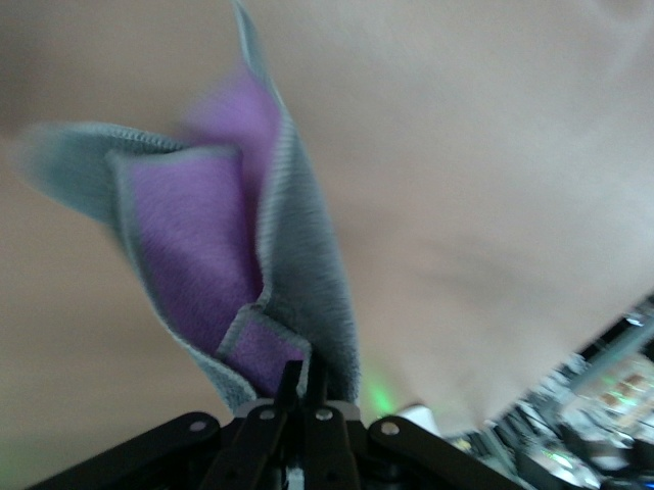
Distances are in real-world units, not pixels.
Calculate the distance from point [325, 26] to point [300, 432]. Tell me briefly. The distance separating point [325, 26] and point [300, 432] is roughly 34.1 centimeters.
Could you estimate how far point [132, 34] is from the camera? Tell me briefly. Measured from the camera, point [132, 34] is 29.6 centimeters away.
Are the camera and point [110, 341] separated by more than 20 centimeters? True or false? True.
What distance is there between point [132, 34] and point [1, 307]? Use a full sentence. The direct distance between point [132, 34] and point [1, 307] works out to 30.7 centimeters.
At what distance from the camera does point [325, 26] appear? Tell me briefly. Point [325, 26] lies at roughly 34.9 centimeters from the camera.
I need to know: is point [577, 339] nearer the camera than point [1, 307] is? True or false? False.
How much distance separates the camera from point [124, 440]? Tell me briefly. The distance between the lens and point [124, 440] is 63.8 centimeters.
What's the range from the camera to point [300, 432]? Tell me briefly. The distance from the camera to point [300, 432] is 12.4 centimeters.
